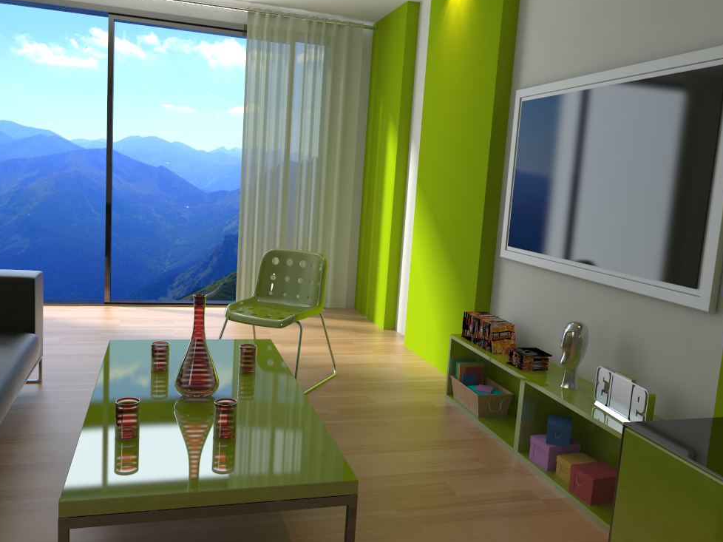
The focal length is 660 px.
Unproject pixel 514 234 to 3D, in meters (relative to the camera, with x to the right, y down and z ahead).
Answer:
(0.85, -0.20, 3.61)

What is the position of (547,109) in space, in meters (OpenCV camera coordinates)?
(0.95, -0.82, 3.34)

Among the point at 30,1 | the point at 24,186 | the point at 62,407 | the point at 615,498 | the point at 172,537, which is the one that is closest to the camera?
the point at 615,498

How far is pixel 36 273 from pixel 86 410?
0.77 meters

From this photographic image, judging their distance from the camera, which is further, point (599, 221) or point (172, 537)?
point (599, 221)

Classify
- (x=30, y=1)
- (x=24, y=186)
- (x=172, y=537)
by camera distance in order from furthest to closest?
(x=24, y=186) > (x=30, y=1) > (x=172, y=537)

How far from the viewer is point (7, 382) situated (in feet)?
8.65

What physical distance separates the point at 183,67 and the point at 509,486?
1038 cm

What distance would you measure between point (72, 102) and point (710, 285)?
10.8 metres

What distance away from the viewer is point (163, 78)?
37.1 ft

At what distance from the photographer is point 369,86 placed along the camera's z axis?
6.05m

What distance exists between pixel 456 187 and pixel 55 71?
9.00m

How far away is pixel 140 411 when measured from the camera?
2354 millimetres

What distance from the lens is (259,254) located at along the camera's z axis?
5885 mm

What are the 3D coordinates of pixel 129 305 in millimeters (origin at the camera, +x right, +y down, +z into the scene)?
(-2024, 303, 5723)

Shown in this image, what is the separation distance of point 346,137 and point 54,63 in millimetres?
7117

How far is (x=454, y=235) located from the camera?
4.20 meters

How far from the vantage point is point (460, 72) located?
4169 millimetres

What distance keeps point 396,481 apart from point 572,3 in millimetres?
2408

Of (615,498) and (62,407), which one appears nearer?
(615,498)

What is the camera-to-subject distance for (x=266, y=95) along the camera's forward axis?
5.69 metres

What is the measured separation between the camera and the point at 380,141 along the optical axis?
5.70m

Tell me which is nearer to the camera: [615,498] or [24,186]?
[615,498]
